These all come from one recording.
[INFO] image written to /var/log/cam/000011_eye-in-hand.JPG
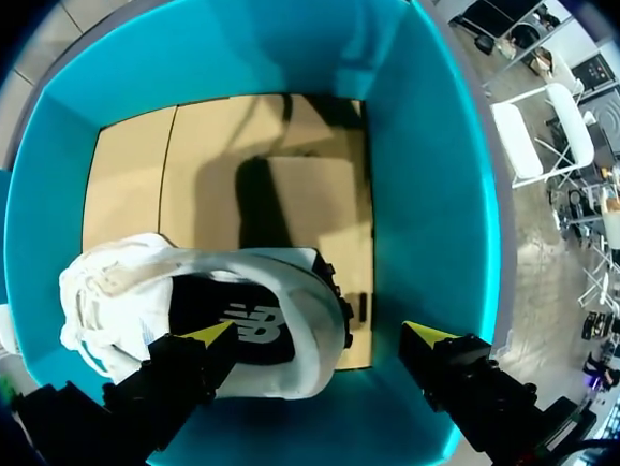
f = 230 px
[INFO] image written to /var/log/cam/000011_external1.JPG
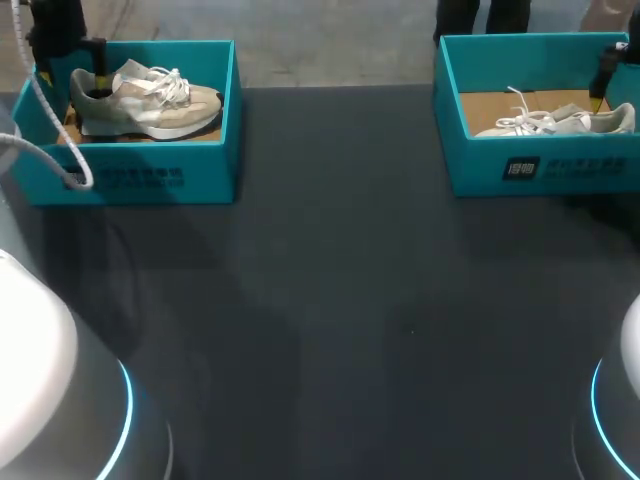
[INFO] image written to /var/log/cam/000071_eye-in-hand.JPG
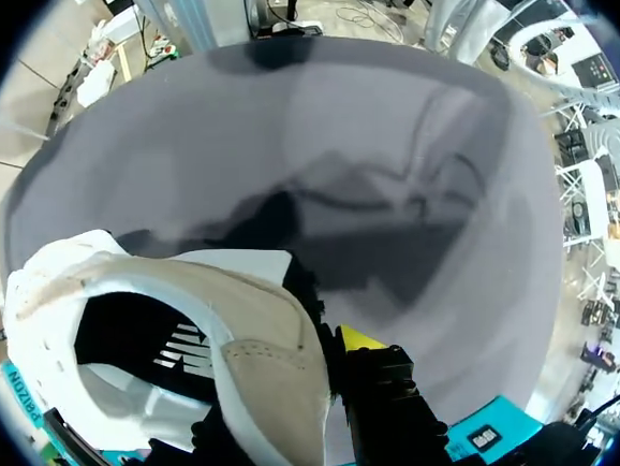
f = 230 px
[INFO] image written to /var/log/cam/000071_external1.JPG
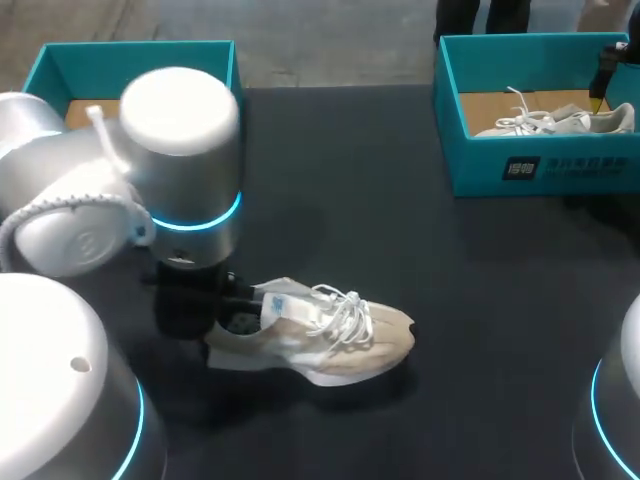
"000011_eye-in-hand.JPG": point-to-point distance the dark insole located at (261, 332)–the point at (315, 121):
20 cm
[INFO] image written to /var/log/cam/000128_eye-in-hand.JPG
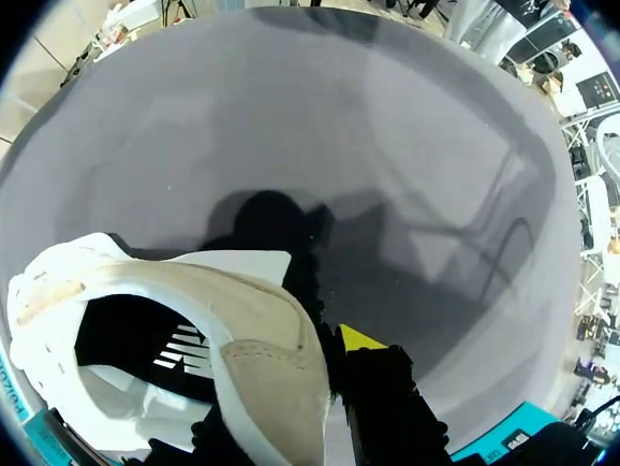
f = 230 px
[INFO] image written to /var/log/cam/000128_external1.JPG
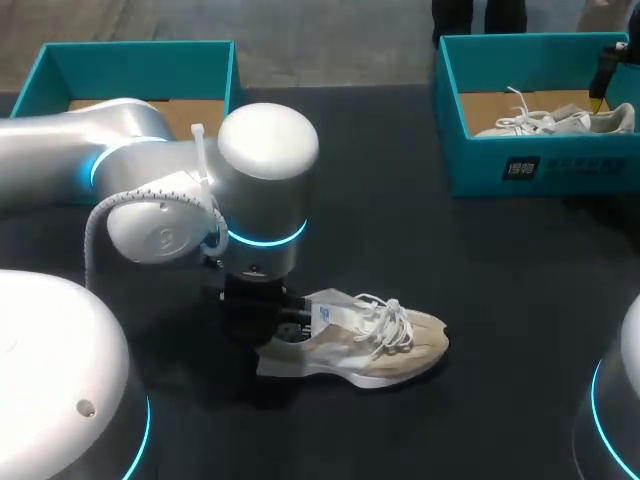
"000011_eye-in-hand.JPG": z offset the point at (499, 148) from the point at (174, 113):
3 cm
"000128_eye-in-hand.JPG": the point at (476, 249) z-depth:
18 cm
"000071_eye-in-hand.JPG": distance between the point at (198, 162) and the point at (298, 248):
14 cm
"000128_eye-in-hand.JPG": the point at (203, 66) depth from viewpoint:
15 cm
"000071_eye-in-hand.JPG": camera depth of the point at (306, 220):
22 cm
